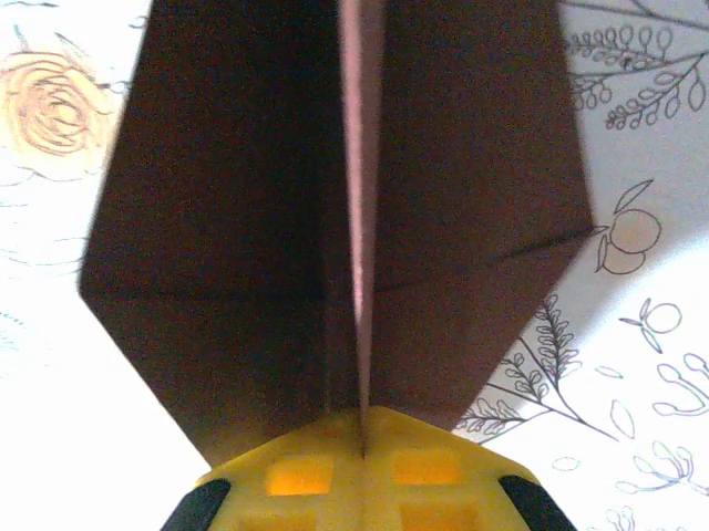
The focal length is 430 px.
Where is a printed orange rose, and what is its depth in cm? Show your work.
Location: (58, 115)
Edge pixels: (57, 54), (57, 179)
Span in pixels = 179 - 54 = 125 px
Physical span ≈ 2.5 cm
Depth = focal length · physical span / span in pixels = 430 · 2.5 / 125 = 8.6 cm
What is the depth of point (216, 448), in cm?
11.3
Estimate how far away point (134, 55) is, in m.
0.084
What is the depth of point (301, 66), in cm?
8.2
